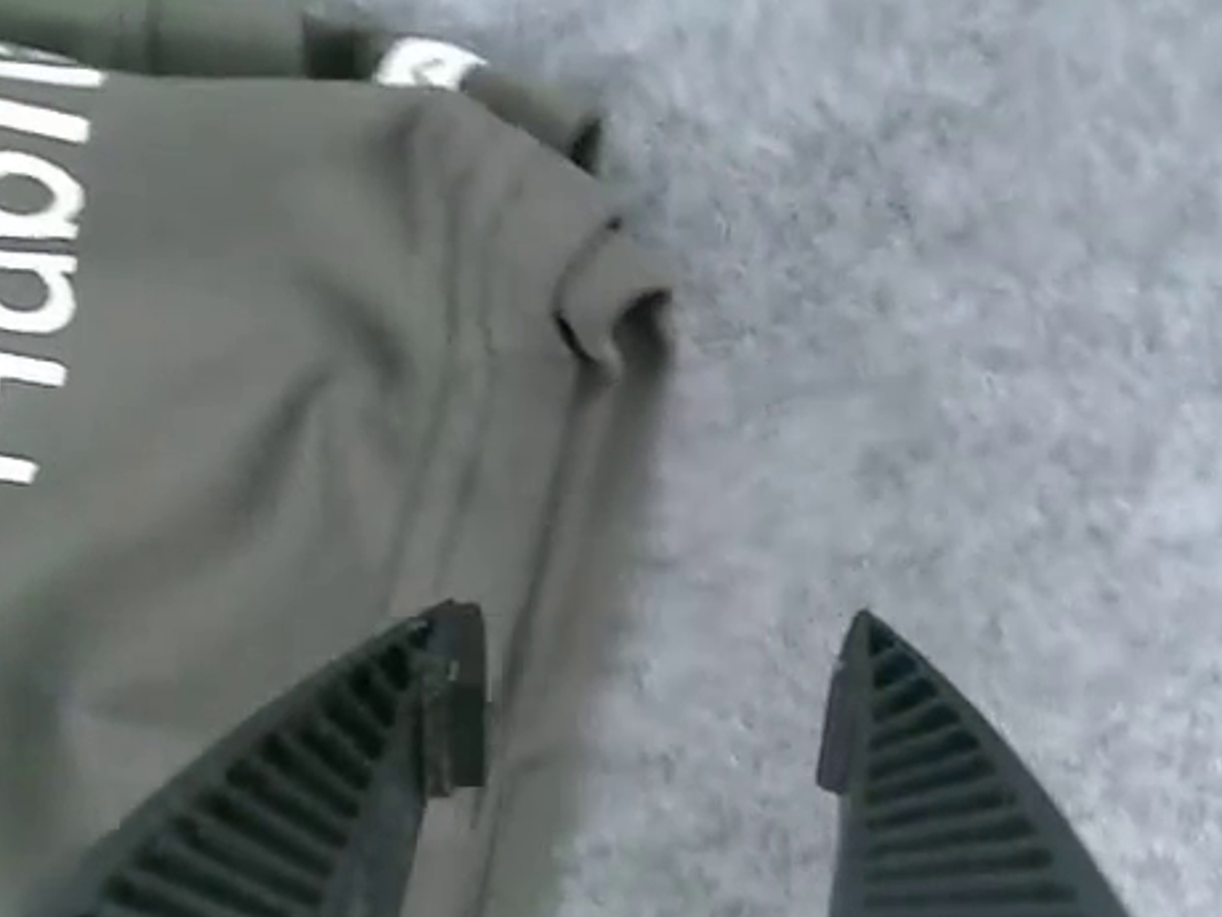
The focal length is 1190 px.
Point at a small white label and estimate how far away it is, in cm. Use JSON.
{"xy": [426, 67], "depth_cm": 16.8}
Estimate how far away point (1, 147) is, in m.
0.152
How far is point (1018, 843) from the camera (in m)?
0.093
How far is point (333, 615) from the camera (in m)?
0.179
